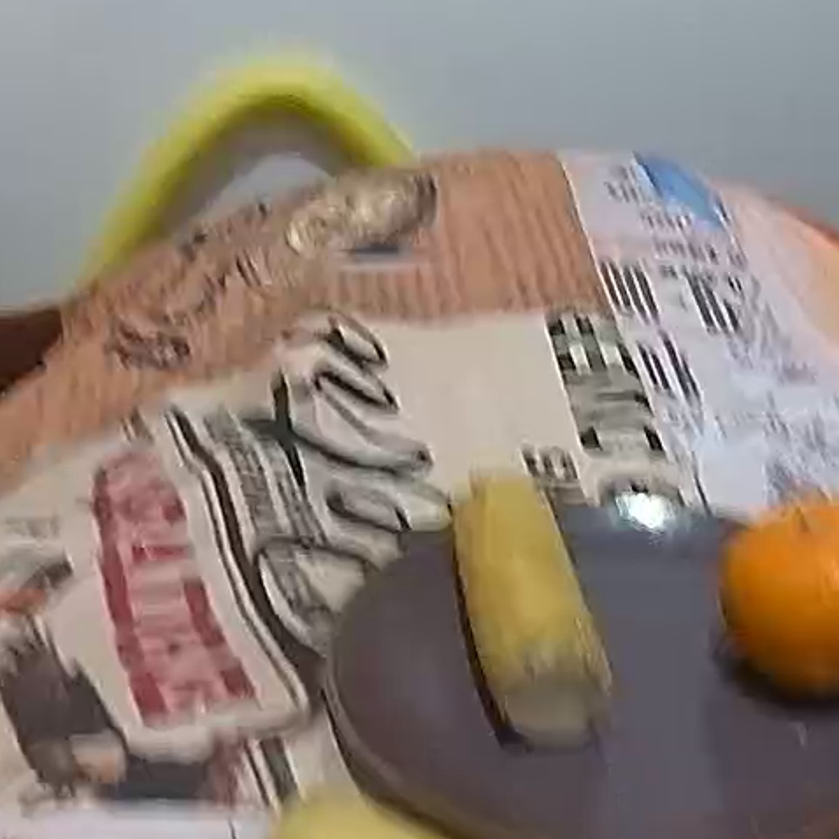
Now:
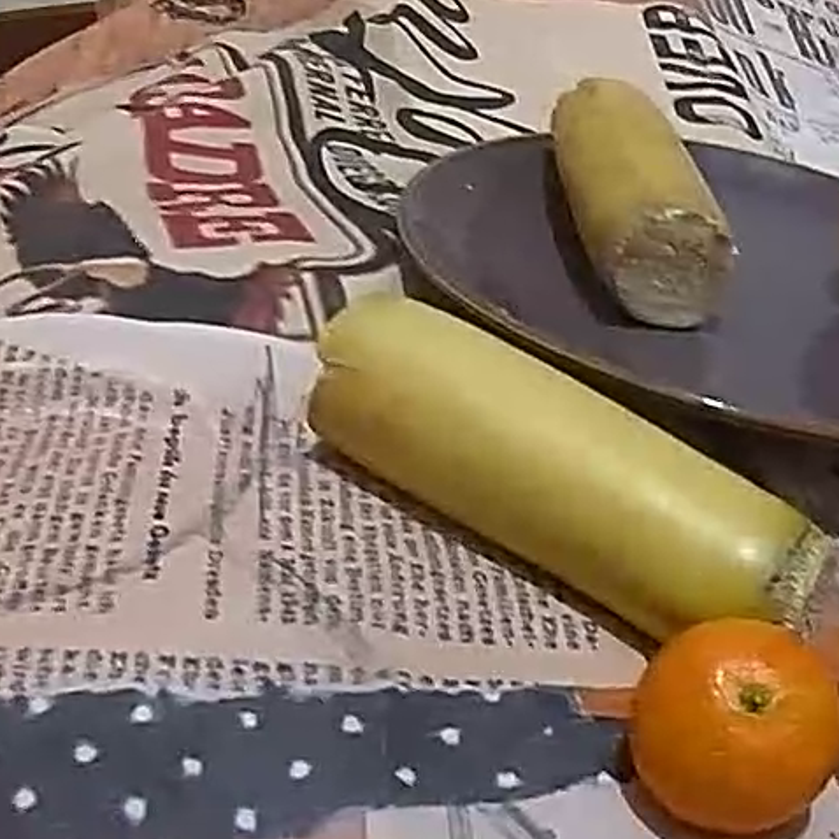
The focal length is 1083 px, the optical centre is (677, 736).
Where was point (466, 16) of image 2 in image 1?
[383, 360]
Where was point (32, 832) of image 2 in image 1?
out of view
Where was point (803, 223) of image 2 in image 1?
[687, 584]
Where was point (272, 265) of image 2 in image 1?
[225, 738]
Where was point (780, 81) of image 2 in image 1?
[685, 370]
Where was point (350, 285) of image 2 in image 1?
[290, 753]
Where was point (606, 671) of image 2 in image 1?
out of view
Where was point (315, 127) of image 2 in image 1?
[253, 539]
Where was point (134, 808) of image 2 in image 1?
out of view
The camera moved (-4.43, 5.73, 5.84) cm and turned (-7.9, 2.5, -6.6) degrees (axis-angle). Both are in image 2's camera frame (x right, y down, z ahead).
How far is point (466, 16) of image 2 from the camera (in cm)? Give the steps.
Same point in image 1: (383, 360)
Lens distortion: too large to triangulate
Depth by eye ≈ 40.8 cm
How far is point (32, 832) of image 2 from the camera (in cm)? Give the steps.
Same point in image 1: out of view, so can't triangulate
Depth by eye ≈ 13.2 cm
